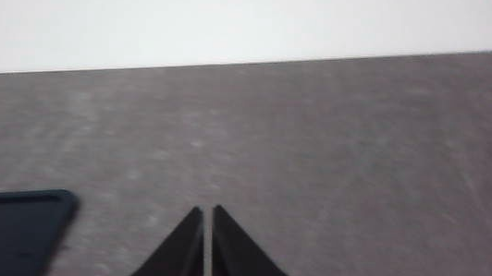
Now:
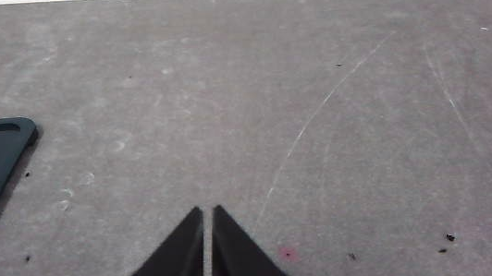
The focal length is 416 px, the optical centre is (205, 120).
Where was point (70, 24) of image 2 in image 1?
[108, 93]
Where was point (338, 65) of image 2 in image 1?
[361, 143]
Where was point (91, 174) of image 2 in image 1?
[124, 249]
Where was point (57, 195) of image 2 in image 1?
[93, 270]
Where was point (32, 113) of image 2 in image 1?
[72, 184]
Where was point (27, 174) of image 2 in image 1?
[65, 247]
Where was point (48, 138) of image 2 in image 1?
[86, 211]
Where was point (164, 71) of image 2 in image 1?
[194, 144]
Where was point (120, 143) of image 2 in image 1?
[152, 218]
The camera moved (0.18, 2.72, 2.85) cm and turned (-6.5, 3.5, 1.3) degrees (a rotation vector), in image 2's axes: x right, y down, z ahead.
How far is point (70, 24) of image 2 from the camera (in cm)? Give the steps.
Match in image 1: (108, 93)
Lens distortion: small
Corrected for the turn = (108, 93) rotated by (6.5, -3.5, -1.3) degrees = (78, 47)
Parallax in y = 47 - 24 = 23 px
Pixels from centre = 47 - 120 = -73 px
Depth = (focal length * move down - pixels from centre * move ahead) / parallax = (416 * 2.72 - (-73) * 2.85) / 23 = (1131.52 - (-208.05)) / 23 = 1339.57 / 23 = 58.2 cm
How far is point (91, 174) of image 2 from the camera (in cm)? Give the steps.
Match in image 1: (124, 249)
Lens distortion: small
Corrected for the turn = (124, 249) rotated by (6.5, -3.5, -1.3) degrees = (102, 202)
Parallax in y = 202 - 174 = 28 px
Pixels from centre = 202 - 120 = 82 px
Depth = (focal length * move down - pixels from centre * move ahead) / parallax = (416 * 2.72 - 82 * 2.85) / 28 = (1131.52 - 233.7) / 28 = 897.82 / 28 = 32.1 cm
